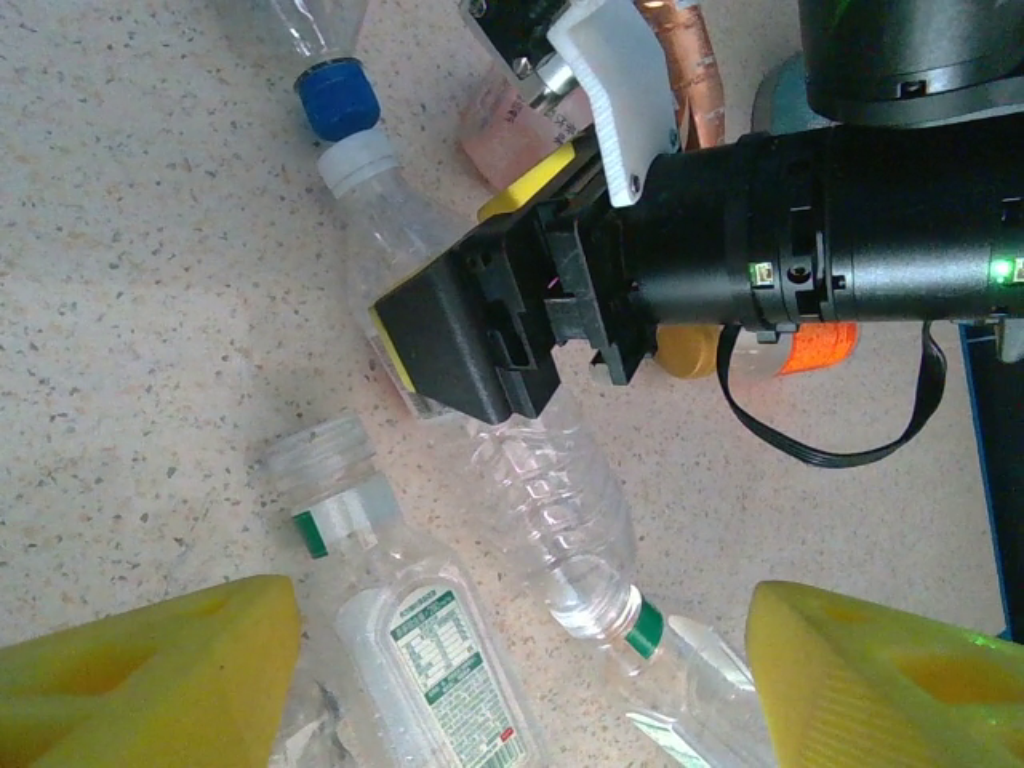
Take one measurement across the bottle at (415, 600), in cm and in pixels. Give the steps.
Real span ~ 5.4 cm
Edge pixels: (335, 631), (471, 579)
Apparent span = sqrt((471 - 335)**2 + (631 - 579)**2) = 146 px
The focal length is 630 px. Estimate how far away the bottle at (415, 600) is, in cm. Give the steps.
Distance from the camera = focal length * real span / apparent span = 630 * 5.4 / 146 = 23.3 cm
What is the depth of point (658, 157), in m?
0.191
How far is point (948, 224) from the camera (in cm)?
14.3
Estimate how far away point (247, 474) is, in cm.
25.6
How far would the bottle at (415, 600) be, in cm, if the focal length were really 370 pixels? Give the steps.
Distance from the camera = focal length * real span / apparent span = 370 * 5.4 / 146 = 13.7 cm
